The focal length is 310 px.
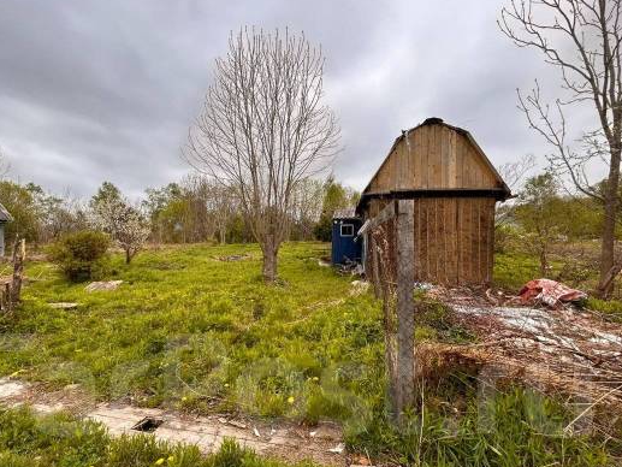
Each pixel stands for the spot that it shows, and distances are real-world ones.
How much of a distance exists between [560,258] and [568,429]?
1052 centimetres

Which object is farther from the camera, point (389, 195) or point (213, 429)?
point (389, 195)

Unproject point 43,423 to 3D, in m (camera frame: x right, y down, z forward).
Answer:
(-2.60, 1.84, 2.69)

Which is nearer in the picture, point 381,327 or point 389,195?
point 381,327

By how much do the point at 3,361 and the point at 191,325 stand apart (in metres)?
2.68

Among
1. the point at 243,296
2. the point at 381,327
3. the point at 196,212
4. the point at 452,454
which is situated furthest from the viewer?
the point at 196,212

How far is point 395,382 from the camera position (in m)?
2.69

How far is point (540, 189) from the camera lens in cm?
1079

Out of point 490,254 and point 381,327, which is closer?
point 381,327

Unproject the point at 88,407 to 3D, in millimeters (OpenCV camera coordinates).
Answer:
(-2478, 1930, 3126)

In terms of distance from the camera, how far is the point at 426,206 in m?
8.96

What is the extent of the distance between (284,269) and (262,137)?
588cm

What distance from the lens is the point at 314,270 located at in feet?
43.6

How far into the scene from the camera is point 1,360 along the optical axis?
4058 mm

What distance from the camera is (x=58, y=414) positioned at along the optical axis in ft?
9.27

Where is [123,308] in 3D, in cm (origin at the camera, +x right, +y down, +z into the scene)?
(-437, 175, 667)

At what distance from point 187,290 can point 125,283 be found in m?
2.65

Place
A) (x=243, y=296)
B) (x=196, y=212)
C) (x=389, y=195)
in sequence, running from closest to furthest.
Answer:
1. (x=243, y=296)
2. (x=389, y=195)
3. (x=196, y=212)

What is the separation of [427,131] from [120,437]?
936 centimetres

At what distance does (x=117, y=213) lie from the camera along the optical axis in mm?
14191

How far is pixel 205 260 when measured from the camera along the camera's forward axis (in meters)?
15.6

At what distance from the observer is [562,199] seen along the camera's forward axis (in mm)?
10263

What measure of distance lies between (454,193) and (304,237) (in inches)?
1106
